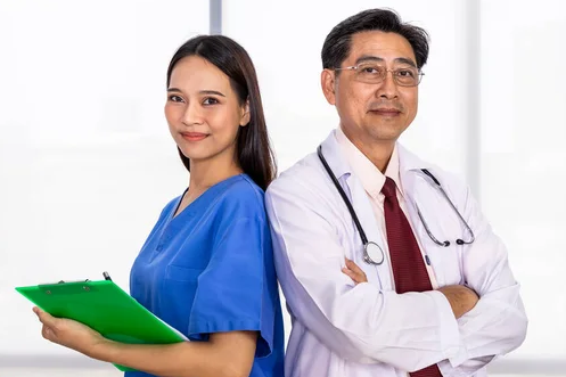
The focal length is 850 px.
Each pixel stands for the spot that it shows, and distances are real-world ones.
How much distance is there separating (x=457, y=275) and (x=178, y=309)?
63cm

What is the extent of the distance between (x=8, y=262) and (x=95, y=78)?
0.91 metres

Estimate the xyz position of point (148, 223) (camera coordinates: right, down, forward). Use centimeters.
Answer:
(-60, 16, 377)

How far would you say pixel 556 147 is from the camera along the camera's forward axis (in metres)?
3.59

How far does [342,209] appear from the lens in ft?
5.89

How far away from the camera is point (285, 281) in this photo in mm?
1728

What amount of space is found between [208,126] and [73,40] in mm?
2212

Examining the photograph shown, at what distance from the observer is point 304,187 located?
1773mm

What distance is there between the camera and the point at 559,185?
3.59 metres

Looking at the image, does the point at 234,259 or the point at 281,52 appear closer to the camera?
the point at 234,259

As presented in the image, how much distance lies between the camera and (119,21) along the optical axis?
12.3 ft

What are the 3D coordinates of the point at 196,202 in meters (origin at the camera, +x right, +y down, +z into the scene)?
(-0.18, 0.03, 1.79)

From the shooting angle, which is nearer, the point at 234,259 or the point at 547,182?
the point at 234,259

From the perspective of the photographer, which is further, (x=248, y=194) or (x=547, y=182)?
(x=547, y=182)

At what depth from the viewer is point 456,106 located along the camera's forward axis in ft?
11.9

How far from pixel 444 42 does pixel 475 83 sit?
0.72 feet

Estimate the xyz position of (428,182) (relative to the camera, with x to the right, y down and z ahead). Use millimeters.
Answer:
(345, -13, 2000)

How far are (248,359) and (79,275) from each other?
2.31 metres

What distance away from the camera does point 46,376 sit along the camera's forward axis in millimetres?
3797

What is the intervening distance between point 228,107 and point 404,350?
614 mm

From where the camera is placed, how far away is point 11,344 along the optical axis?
12.5ft
